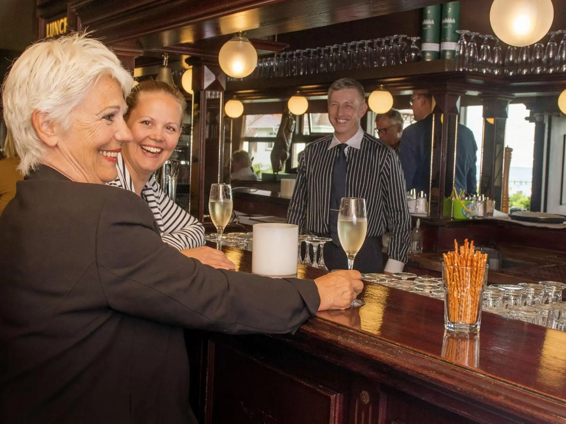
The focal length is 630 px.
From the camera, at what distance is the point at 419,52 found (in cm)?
626

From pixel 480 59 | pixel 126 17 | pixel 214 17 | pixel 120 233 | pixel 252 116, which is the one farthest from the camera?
pixel 252 116

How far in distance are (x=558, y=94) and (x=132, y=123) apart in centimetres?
686

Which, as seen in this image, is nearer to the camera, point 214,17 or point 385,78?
point 214,17

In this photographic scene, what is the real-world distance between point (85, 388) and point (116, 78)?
29.0 inches

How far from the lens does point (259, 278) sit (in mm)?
1489

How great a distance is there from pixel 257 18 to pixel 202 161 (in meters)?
2.19

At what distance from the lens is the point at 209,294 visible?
1.38 meters

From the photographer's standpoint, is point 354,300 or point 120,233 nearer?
point 120,233

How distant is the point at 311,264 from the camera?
270 centimetres

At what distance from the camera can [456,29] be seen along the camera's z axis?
597 cm

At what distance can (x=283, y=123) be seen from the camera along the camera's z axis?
11.8 metres

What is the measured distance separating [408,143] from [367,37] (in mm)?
2058

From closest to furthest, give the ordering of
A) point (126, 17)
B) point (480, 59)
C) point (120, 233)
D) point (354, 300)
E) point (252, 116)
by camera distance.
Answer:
point (120, 233), point (354, 300), point (126, 17), point (480, 59), point (252, 116)

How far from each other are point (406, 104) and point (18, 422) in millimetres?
8875

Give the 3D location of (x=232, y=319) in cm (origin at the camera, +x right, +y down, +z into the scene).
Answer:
(-11, 24, 141)

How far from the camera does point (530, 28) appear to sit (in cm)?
304

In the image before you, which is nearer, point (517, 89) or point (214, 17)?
point (214, 17)

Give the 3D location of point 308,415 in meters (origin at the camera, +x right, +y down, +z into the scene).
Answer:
(0.07, 0.53, 1.65)

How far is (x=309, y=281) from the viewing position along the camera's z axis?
1.59 m

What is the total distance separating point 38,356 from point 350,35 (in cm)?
720

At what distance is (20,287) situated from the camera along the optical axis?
52.9 inches

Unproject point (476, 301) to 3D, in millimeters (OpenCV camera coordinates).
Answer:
(434, 201, 1412)
